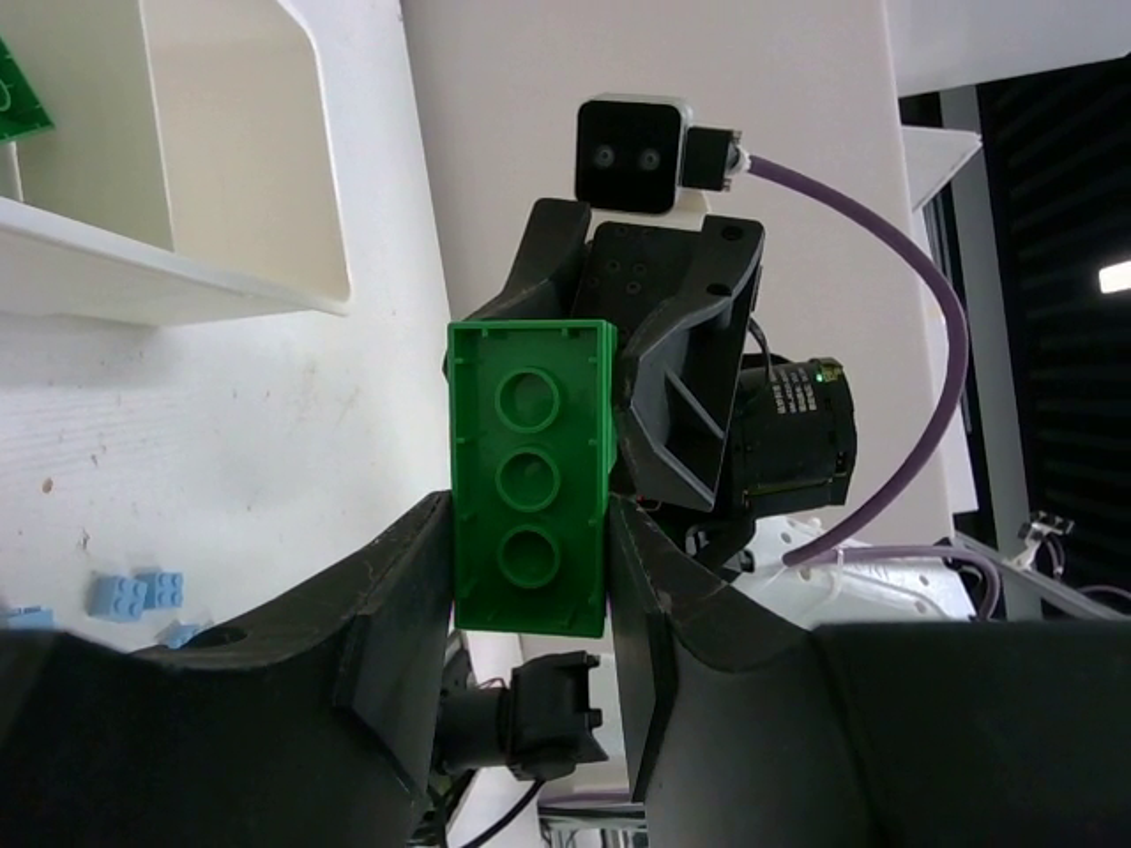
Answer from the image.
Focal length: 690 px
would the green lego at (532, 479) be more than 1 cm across yes
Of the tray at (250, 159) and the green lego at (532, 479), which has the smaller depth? the green lego
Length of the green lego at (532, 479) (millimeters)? 64 mm
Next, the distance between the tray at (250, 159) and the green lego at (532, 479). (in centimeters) 27.5 cm
